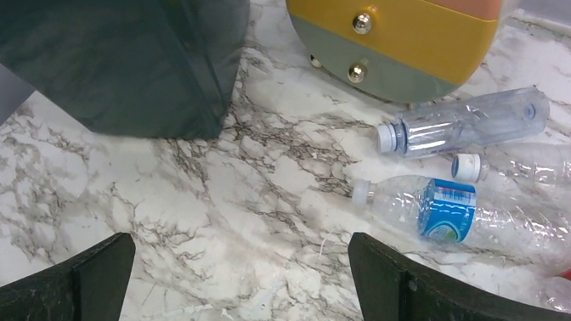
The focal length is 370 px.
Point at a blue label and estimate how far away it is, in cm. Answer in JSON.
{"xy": [447, 212], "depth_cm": 36.1}
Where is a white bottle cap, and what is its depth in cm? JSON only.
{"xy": [466, 161], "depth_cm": 39.3}
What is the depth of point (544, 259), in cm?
38.4
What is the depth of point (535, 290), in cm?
37.5
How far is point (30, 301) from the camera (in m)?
0.082
